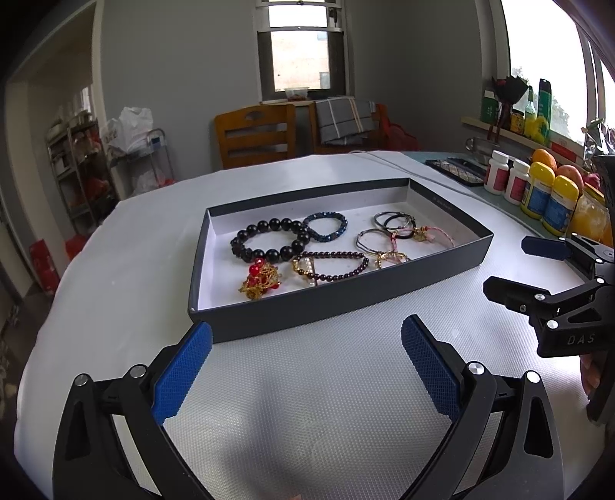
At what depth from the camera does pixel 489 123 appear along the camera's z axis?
2.175 ft

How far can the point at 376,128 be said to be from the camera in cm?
107.2

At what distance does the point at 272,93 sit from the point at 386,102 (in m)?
0.660

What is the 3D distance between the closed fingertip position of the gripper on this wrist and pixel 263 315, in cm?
4.5

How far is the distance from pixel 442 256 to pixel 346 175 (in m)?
0.312

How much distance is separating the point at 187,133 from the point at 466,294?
52.01 inches

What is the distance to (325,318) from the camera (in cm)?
18.6

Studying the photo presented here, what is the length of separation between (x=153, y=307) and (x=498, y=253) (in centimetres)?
41.1

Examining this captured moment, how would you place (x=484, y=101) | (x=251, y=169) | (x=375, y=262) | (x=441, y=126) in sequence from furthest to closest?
(x=441, y=126) → (x=484, y=101) → (x=251, y=169) → (x=375, y=262)

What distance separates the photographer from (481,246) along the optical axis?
0.197 meters

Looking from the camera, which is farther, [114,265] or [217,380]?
[114,265]

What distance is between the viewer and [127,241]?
0.307m

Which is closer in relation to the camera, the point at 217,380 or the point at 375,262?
the point at 217,380

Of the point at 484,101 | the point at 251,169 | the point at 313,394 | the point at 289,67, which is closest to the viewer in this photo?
the point at 313,394

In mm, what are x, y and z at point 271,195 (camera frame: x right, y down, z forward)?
(-45, -73, 286)

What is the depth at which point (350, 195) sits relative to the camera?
0.315 meters

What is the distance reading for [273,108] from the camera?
1018 millimetres

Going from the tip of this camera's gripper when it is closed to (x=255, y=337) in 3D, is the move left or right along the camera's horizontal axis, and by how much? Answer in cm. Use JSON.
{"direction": "left", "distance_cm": 4.0}

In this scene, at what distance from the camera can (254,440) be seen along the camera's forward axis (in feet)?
0.358

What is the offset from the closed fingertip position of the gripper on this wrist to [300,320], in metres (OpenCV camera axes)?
(-0.005, 0.015, 0.045)

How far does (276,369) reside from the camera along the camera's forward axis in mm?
152

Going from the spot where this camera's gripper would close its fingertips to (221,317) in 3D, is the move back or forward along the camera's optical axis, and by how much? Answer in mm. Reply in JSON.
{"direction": "forward", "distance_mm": 20}

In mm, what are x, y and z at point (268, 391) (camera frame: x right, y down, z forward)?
(-26, 92, 138)

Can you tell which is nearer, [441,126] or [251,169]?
[251,169]

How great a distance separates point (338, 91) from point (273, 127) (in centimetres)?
49.0

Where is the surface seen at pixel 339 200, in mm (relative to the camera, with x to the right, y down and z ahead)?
(43, -74, 314)

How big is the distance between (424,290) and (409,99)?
4.453 feet
